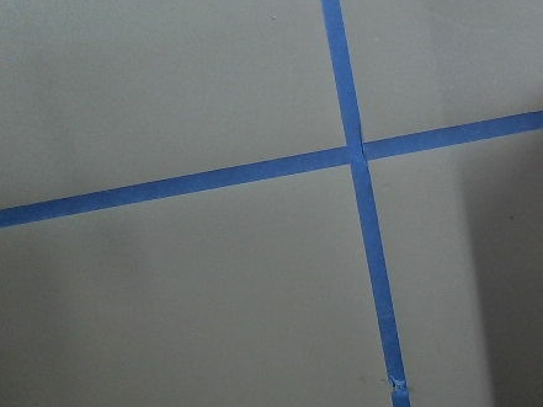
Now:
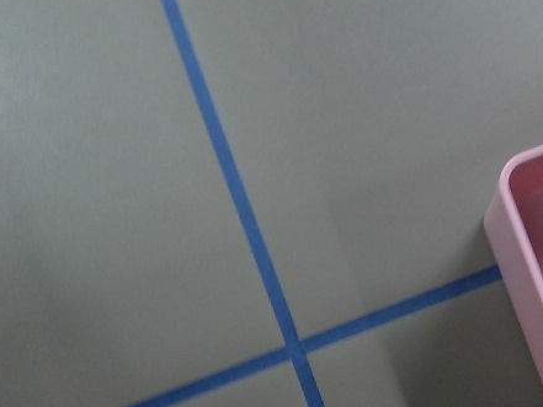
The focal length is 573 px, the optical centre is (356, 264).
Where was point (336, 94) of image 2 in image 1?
out of view
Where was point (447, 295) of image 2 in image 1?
[542, 122]
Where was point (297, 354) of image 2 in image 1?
[358, 158]
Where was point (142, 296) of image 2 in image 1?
[189, 57]
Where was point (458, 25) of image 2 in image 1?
out of view
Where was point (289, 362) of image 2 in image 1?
[348, 165]
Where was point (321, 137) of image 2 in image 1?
out of view
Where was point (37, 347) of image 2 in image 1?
[60, 94]
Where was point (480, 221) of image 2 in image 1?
out of view
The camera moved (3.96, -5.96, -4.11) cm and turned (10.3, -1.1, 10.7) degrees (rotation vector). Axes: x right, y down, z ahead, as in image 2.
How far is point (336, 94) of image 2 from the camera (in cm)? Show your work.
In image 1: out of view, so can't triangulate
Estimated depth ≈ 37.7 cm
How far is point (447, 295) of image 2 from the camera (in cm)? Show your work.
In image 1: (542, 122)
Lens distortion: small
Corrected for the turn = (542, 122) rotated by (-10.3, 1.1, -10.7) degrees = (528, 195)
Disparity in y = 195 − 295 = -100 px
Pixels from centre = 195 − 264 = -69 px
Depth = (focal length × move down − pixels from centre × move ahead) ÷ disparity = (573 × (-5.96) − (-69) × (-4.11)) ÷ (-100) = (-3415.08 − 283.59) ÷ (-100) = -3698.67 ÷ (-100) = 37.0 cm
